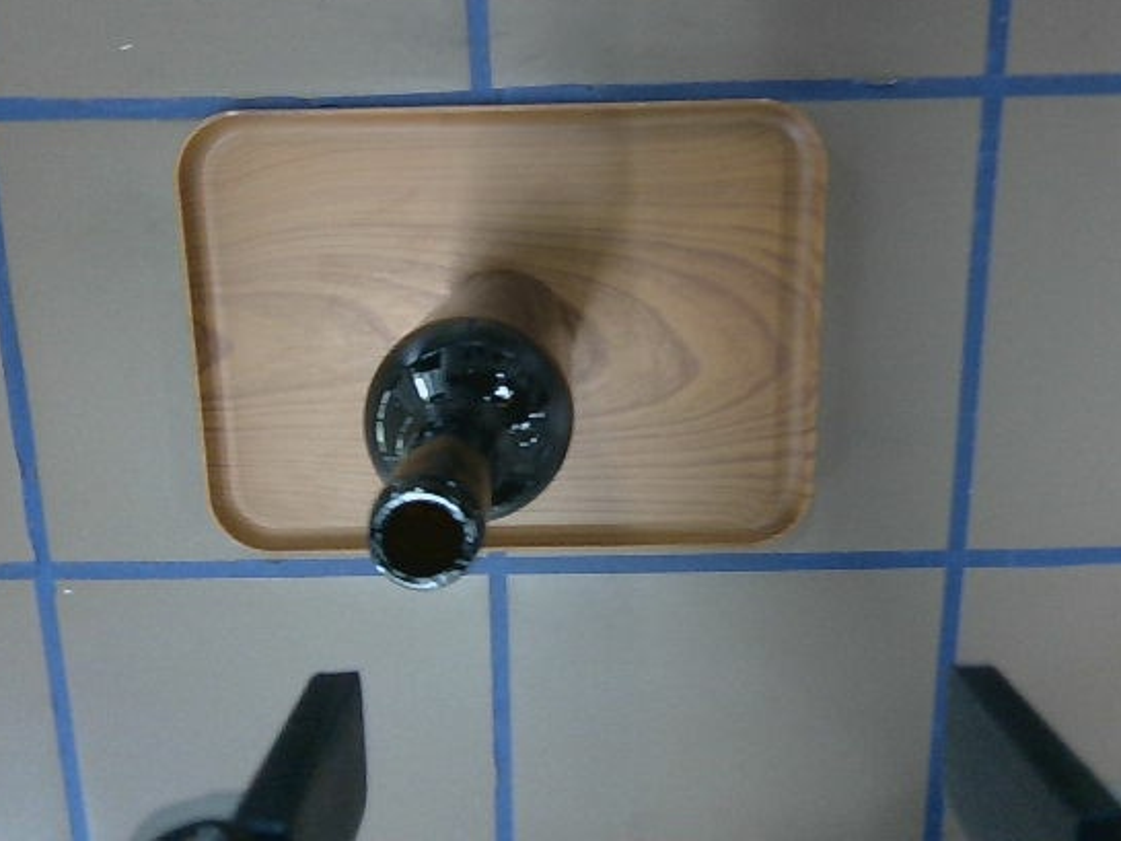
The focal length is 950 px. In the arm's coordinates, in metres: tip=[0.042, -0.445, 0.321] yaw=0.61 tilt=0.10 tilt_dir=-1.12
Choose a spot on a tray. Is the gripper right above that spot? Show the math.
Tray: pixel (671, 218)
Going straight down, the gripper lands at: (607, 336)
Error right in the picture ≈ 0.031 m
Error up in the picture ≈ 0.059 m
Picture right, in the arm's axes = (cos(yaw), sin(yaw)) = (cos(0.61), sin(0.61)) = (0.820, 0.573)
Picture up, in the arm's axes = (-sin(yaw), cos(yaw)) = (-0.573, 0.820)
Move = error right × picture right + error up × picture up = 0.031 × (0.820, 0.573) + 0.059 × (-0.573, 0.820) = (-0.008, 0.066) m
Target = tip + move = (0.042, -0.445) + (-0.008, 0.066) = (0.034, -0.379) m
Distance to move = √((-0.008)² + 0.066²) = 0.066 m
Lined up (within 0.02 m)? 0.066 ≥ 0.02, so no
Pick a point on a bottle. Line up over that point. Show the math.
Bottle: pixel (469, 399)
Going straight down, the gripper lands at: (607, 336)
Error right in the picture ≈ -0.047 m
Error up in the picture ≈ 0.012 m (measured parallel to the ground, though from here the point appears below the landing spot)
Picture right, in the arm's axes = (cos(yaw), sin(yaw)) = (cos(0.61), sin(0.61)) = (0.820, 0.573)
Picture up, in the arm's axes = (-sin(yaw), cos(yaw)) = (-0.573, 0.820)
Move = error right × picture right + error up × picture up = -0.047 × (0.820, 0.573) + 0.012 × (-0.573, 0.820) = (-0.045, -0.017) m
Target = tip + move = (0.042, -0.445) + (-0.045, -0.017) = (-0.003, -0.462) m
Distance to move = √((-0.045)² + (-0.017)²) = 0.048 m
Lined up before moving (within 0.02 m)? 0.048 ≥ 0.02, so no
